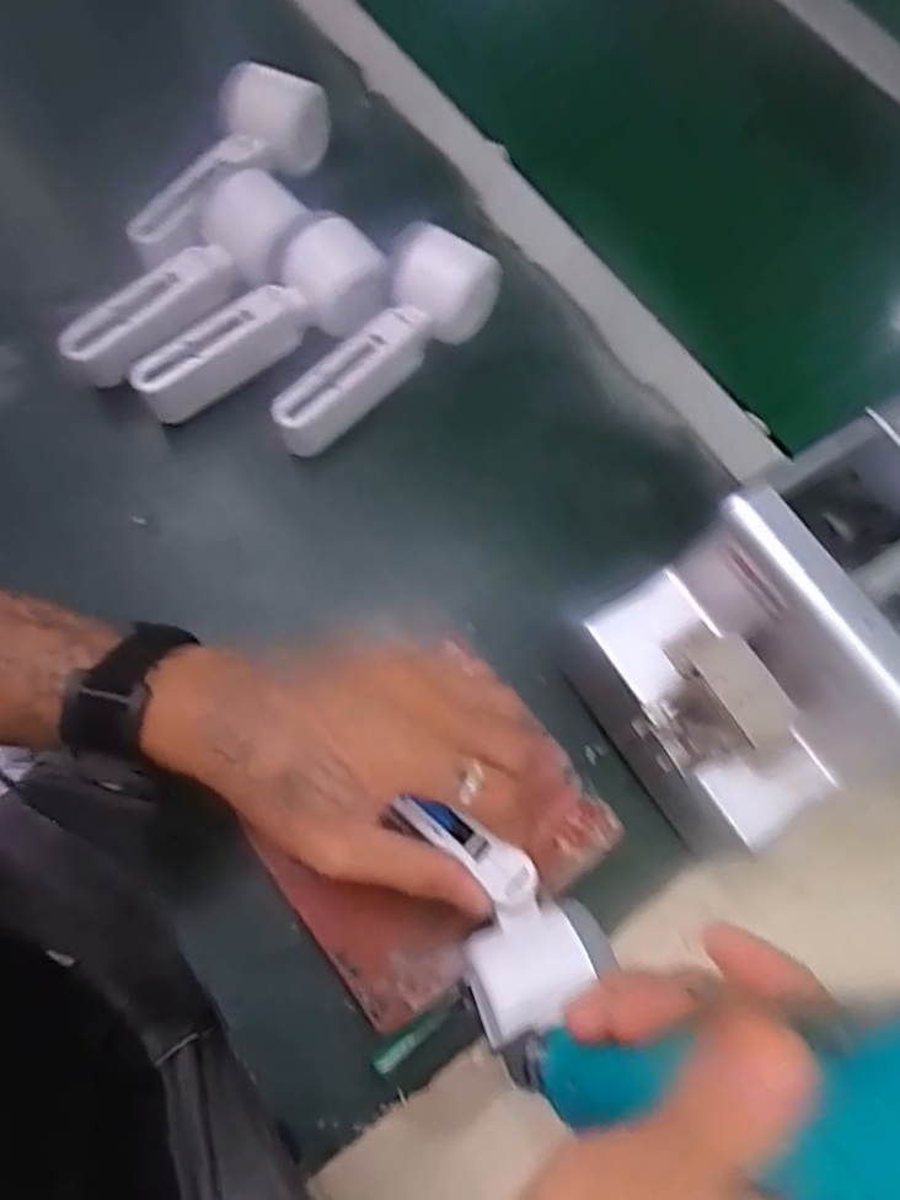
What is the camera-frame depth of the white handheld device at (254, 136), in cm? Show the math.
Edge pixels: (281, 69), (148, 270)
Real size across the line of sight ≈ 14.8 cm
Apparent size = √((281 - 148)² + (270 - 69)²) = 241 px
Focal length ≈ 800 px
Depth = focal length × real size / apparent size = 800 × 14.8 / 241 = 49.1 cm
